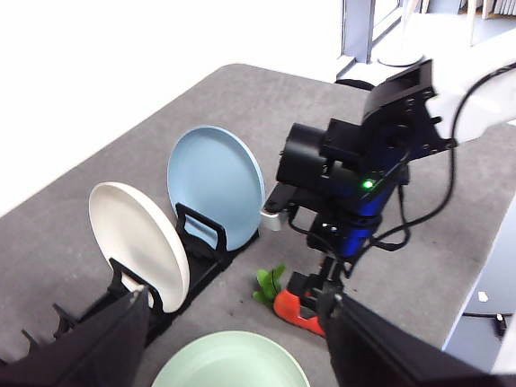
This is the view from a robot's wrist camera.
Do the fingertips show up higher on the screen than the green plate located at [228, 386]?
Yes.
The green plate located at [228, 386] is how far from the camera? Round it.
0.52 metres.
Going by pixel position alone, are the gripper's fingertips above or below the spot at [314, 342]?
Above.
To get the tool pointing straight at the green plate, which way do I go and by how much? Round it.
0.01 metres left, then 0.31 metres down.
